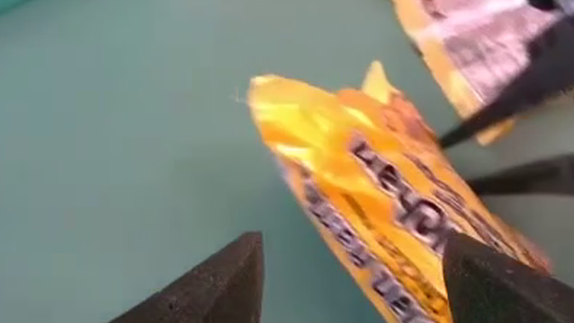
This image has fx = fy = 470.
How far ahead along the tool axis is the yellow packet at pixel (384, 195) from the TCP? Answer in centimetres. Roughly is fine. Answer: 3
